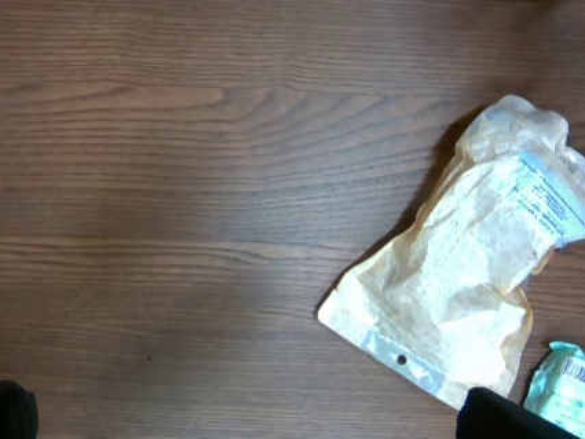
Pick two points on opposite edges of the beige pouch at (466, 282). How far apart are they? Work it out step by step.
True size ≈ 20.9 cm
Endpoints: (388, 365), (584, 158)
Apparent size = √((584 - 388)² + (365 - 158)²) = 285 px
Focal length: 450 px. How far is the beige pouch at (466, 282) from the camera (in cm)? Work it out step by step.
Distance from the camera = focal length · true size / apparent size = 450 · 20.9 / 285 = 33.0 cm
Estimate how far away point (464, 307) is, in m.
0.331
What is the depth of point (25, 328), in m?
0.361
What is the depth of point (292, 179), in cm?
36.2
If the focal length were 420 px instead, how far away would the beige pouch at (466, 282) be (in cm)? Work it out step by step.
Distance from the camera = focal length · true size / apparent size = 420 · 20.9 / 285 = 30.8 cm
